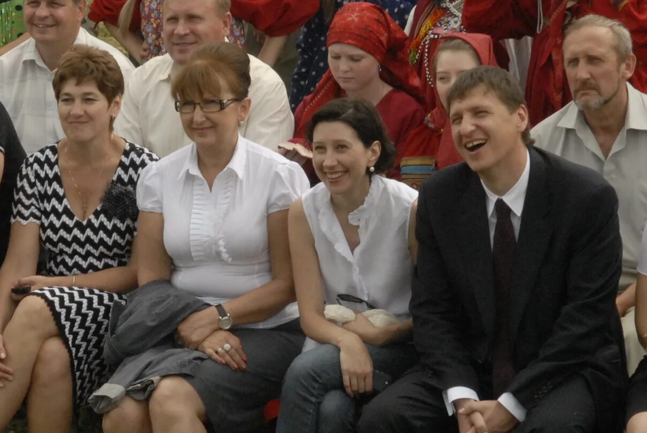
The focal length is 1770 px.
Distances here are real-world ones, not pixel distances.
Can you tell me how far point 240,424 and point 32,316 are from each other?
719 mm

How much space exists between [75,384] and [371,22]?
1728 mm

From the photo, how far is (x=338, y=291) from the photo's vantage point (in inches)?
212

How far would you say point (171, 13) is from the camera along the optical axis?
20.5ft

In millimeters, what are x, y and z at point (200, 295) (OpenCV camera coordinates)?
(-384, 247, 5496)

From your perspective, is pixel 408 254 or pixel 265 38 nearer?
pixel 408 254

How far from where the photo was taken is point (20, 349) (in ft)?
17.5

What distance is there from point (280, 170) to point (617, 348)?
3.98ft

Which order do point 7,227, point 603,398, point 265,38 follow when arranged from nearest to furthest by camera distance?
1. point 603,398
2. point 7,227
3. point 265,38

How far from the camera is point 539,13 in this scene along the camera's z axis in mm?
6204

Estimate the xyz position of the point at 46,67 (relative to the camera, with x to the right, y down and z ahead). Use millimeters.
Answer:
(-1012, -544, 6476)

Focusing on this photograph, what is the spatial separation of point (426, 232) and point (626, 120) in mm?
923

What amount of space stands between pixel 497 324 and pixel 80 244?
1.44m

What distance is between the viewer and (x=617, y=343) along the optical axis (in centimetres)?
501

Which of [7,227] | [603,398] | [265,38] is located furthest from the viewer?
[265,38]

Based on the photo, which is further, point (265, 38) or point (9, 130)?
point (265, 38)

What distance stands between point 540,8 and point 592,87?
0.71m

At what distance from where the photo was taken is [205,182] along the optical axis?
18.0 feet

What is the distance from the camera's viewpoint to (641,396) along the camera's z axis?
4874mm

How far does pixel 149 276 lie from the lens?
556cm

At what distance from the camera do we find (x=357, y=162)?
17.0 ft

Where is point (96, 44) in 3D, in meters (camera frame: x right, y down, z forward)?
(-0.83, -0.63, 6.47)

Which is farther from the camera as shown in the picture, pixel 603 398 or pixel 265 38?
pixel 265 38
